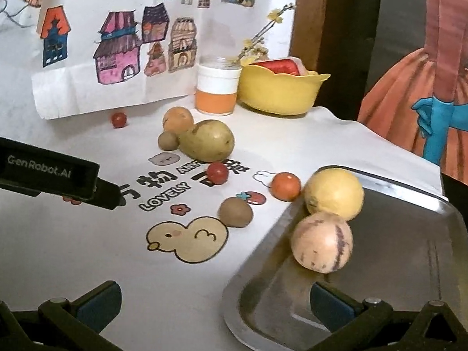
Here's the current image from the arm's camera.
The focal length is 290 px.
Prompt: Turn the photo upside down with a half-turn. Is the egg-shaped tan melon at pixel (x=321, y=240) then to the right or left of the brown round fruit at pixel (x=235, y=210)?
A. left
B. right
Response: A.

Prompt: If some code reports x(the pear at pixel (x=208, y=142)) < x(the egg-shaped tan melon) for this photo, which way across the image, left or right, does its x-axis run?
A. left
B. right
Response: B.

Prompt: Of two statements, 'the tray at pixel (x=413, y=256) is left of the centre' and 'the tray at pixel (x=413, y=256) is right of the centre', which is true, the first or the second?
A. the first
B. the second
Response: B.

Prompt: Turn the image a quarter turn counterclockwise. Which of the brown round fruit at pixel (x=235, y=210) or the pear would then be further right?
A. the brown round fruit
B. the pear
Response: A.

